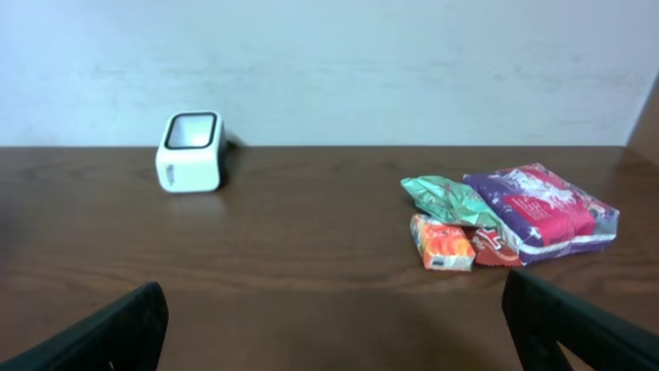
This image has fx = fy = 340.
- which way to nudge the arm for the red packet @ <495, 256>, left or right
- Right
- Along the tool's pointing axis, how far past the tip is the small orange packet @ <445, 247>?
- Approximately 228 mm
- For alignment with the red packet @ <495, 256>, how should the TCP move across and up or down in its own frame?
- Right 181 mm; down 148 mm
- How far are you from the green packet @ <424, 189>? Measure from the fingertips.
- Approximately 347 mm
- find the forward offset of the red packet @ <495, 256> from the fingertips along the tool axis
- Approximately 223 mm
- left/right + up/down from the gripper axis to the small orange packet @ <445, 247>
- Right 127 mm; down 141 mm
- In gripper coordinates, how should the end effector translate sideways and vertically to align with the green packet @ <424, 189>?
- Right 121 mm; down 108 mm
